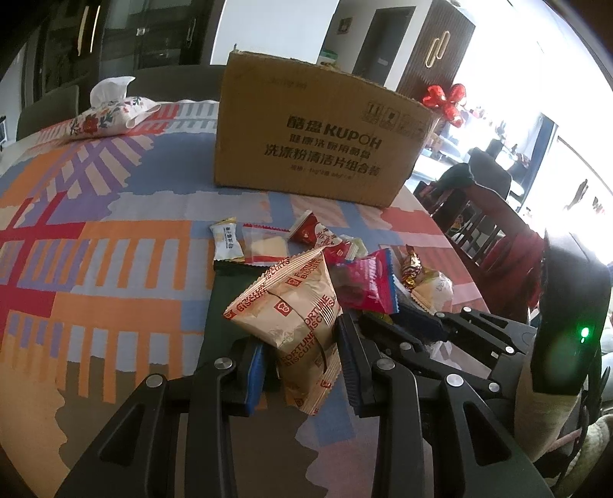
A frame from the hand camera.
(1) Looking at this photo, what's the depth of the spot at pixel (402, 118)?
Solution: 0.198 m
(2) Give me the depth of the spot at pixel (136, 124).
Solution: 0.321 m
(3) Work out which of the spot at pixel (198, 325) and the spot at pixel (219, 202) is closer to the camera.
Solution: the spot at pixel (198, 325)
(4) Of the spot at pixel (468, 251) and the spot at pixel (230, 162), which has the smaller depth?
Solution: the spot at pixel (230, 162)
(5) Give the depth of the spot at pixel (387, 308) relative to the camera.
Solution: 0.164 m
